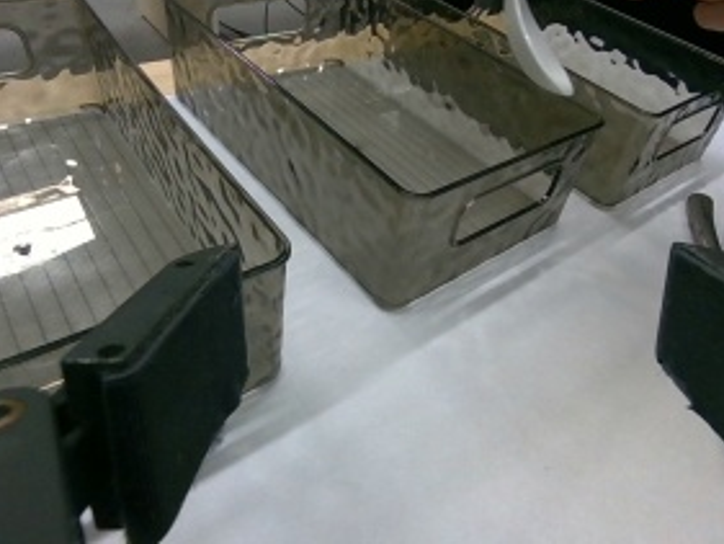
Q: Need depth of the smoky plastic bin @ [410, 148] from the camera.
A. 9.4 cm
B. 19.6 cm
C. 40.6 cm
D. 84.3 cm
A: C
